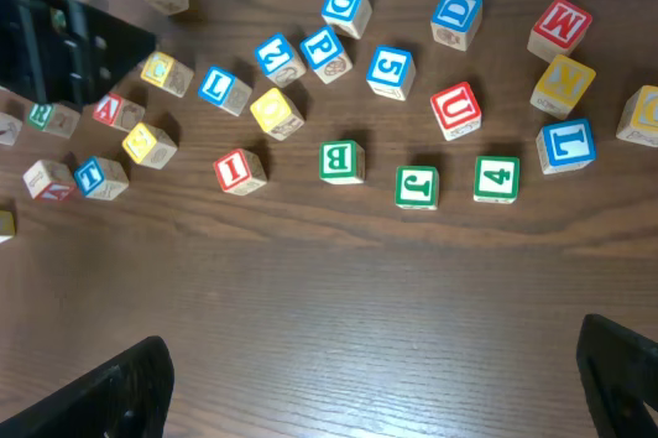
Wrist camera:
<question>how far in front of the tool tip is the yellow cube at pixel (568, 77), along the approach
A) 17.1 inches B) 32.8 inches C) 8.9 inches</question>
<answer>C) 8.9 inches</answer>
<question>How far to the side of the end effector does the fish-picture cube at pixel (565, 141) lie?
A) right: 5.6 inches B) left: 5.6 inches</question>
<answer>A) right: 5.6 inches</answer>
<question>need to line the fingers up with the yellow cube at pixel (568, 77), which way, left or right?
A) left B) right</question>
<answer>B) right</answer>
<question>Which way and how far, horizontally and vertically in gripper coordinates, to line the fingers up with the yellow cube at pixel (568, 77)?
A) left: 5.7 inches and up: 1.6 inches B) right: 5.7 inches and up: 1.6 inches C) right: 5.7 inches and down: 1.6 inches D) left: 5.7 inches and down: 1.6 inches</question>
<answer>B) right: 5.7 inches and up: 1.6 inches</answer>
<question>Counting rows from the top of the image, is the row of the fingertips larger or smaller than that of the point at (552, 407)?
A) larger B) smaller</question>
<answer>B) smaller</answer>
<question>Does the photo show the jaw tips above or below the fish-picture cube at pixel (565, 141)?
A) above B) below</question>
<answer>B) below</answer>
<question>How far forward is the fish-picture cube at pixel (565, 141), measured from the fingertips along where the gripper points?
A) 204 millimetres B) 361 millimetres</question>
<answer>A) 204 millimetres</answer>
